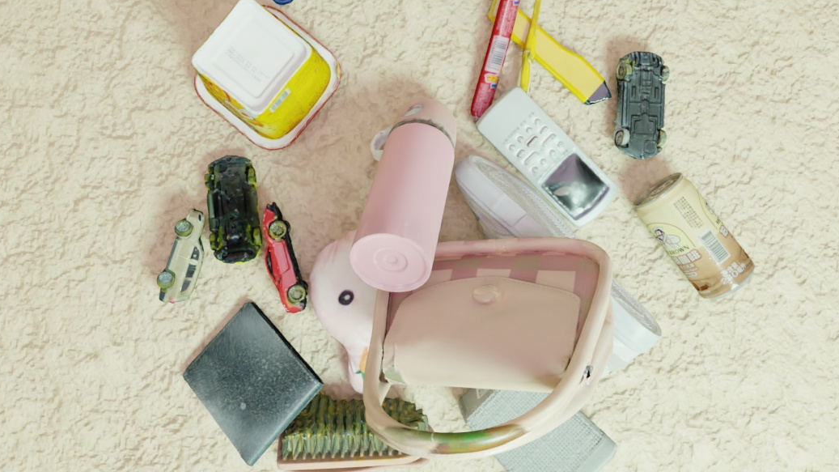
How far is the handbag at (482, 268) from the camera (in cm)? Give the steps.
Edge pixels: (368, 348), (612, 346)
True span: about 18.3 cm
Span in pixels = sqrt((612 - 368)^2 + (348 - 346)^2) = 244 px
Focal length: about 740 px
Depth = focal length * true span / span in pixels = 740 * 18.3 / 244 = 55.5 cm
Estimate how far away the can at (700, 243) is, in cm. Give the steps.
Edge pixels: (654, 185), (736, 289)
True span: about 12.7 cm
Span in pixels = sqrt((736 - 654)^2 + (289 - 185)^2) = 132 px
Depth = focal length * true span / span in pixels = 740 * 12.7 / 132 = 71.2 cm
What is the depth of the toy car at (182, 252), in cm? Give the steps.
Edge pixels: (200, 210), (169, 302)
True span: about 9.2 cm
Span in pixels = sqrt((200 - 169)^2 + (302 - 210)^2) = 97 px
Depth = focal length * true span / span in pixels = 740 * 9.2 / 97 = 70.2 cm
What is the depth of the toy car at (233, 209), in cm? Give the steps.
Edge pixels: (230, 155), (237, 263)
True span: about 10.3 cm
Span in pixels = sqrt((237 - 230)^2 + (263 - 155)^2) = 108 px
Depth = focal length * true span / span in pixels = 740 * 10.3 / 108 = 70.6 cm
